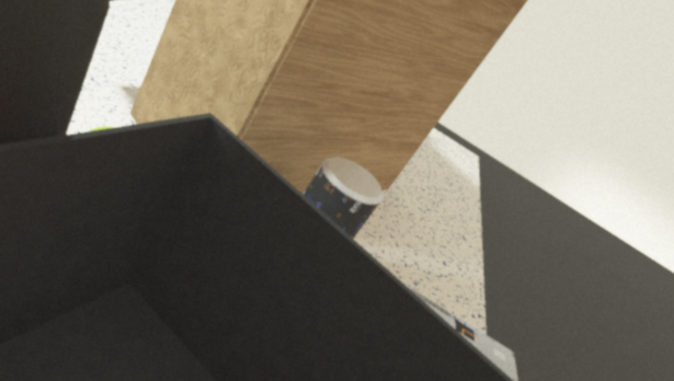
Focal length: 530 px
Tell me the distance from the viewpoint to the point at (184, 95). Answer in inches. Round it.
21

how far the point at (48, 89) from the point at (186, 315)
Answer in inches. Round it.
9

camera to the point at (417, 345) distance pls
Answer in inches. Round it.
12

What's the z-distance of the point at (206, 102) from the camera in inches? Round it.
21

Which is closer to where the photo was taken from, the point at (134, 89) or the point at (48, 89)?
point at (48, 89)

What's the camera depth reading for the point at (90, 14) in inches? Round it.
9

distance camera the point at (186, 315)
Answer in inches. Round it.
16

